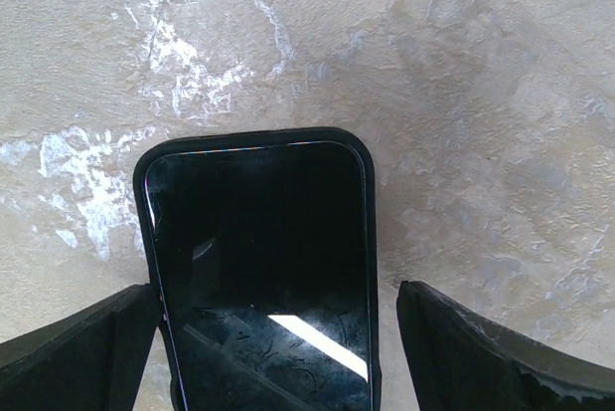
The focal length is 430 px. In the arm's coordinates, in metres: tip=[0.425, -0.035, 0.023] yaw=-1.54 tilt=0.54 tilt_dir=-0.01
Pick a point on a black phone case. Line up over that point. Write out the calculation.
Black phone case: pixel (319, 134)
Where the gripper would land: (278, 291)
Error right in the image ≈ 0.014 m
Error up in the image ≈ 0.054 m
Image right, in the arm's axes = (cos(yaw), sin(yaw)) = (cos(-1.54), sin(-1.54)) = (0.031, -1.000)
Image up, in the arm's axes = (-sin(yaw), cos(yaw)) = (1.000, 0.031)
Move = error right * image right + error up * image up = 0.014 * (0.031, -1.000) + 0.054 * (1.000, 0.031) = (0.054, -0.012) m
Target = tip + move = (0.425, -0.035) + (0.054, -0.012) = (0.479, -0.047) m
Length of the move = sqrt(0.054^2 + (-0.012)^2) = 0.055 m
Already lined up (within 0.02 m)? 0.055 >= 0.02, so no
